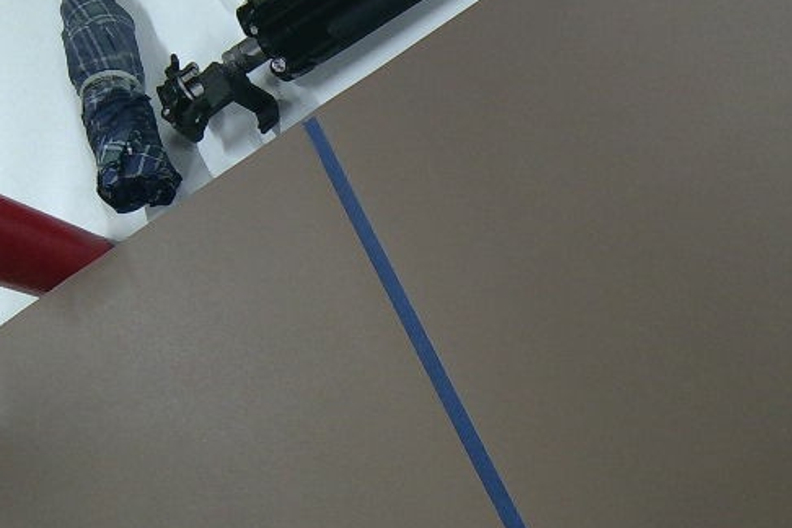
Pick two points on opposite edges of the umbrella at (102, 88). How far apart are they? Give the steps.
True size ~ 5.0 cm
Edge pixels: (80, 94), (143, 78)
Apparent size = sqrt((143 - 80)**2 + (94 - 78)**2) = 65 px
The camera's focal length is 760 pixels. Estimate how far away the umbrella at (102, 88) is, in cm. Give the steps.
Distance = focal length * true size / apparent size = 760 * 5.0 / 65 = 58.5 cm
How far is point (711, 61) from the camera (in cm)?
42.5
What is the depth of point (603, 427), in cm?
40.4
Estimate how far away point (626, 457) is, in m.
0.398
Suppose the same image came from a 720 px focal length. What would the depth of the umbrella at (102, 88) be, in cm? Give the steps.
Distance = focal length * true size / apparent size = 720 * 5.0 / 65 = 55.4 cm
